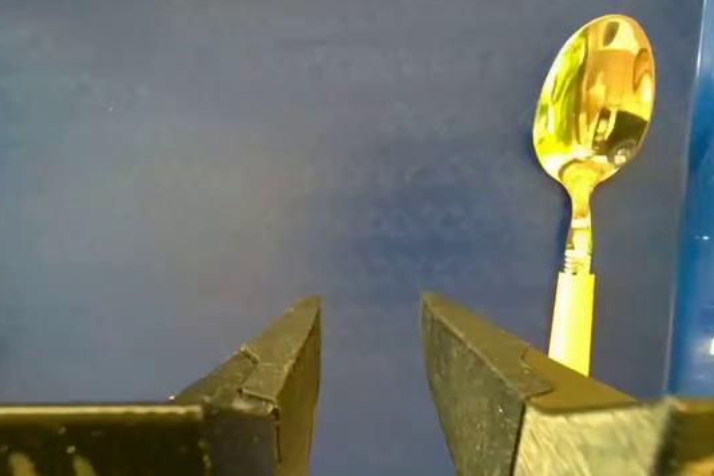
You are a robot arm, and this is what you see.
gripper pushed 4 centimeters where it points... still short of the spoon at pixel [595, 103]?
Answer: yes
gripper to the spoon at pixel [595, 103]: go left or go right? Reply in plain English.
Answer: For alignment with the spoon at pixel [595, 103], the direction of travel is right.
